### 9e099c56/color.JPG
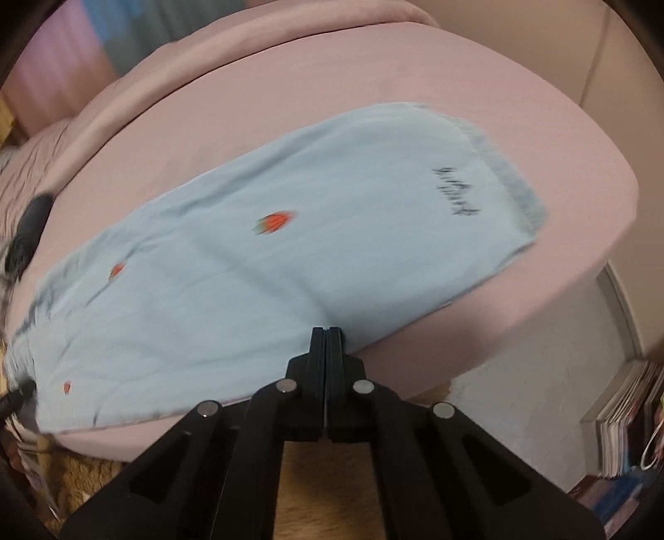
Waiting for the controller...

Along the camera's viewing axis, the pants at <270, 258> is 5 inches out.
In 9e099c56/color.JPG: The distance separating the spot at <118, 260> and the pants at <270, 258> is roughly 6 inches.
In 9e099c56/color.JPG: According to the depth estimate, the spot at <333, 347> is 4 inches from the camera.
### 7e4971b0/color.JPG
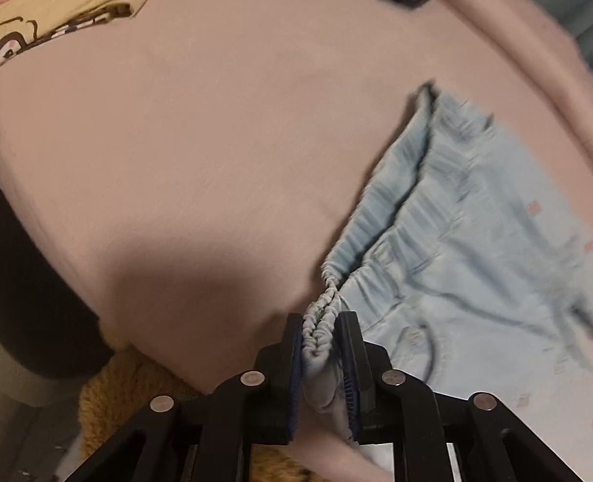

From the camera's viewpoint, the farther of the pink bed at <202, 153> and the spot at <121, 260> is the pink bed at <202, 153>.
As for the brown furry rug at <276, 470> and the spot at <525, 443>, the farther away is the brown furry rug at <276, 470>.
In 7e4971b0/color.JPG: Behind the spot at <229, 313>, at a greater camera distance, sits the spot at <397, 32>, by 5 inches.
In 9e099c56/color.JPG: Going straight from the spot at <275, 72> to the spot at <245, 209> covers 10 inches.
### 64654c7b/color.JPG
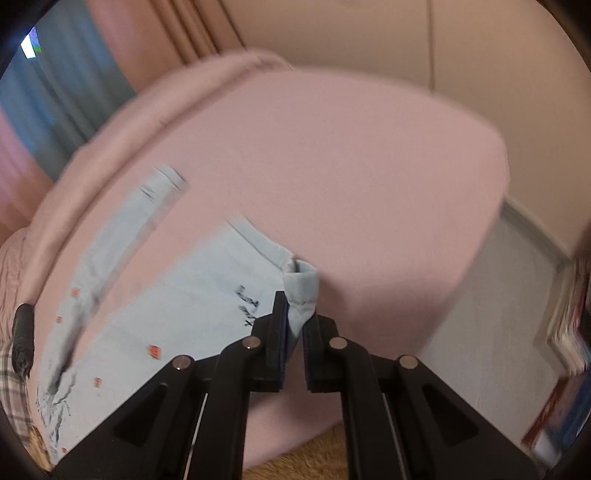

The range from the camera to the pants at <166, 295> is 8 inches.
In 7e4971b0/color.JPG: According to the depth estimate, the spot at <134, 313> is 4 inches from the camera.
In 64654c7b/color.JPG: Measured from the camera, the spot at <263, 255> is 8 inches away.
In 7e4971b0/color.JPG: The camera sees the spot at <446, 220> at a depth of 7 inches.
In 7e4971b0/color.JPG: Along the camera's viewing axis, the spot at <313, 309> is 5 inches out.
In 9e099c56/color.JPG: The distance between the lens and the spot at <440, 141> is 6 inches.
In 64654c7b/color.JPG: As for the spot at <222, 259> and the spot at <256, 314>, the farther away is the spot at <222, 259>.
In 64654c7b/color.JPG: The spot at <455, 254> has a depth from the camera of 6 inches.
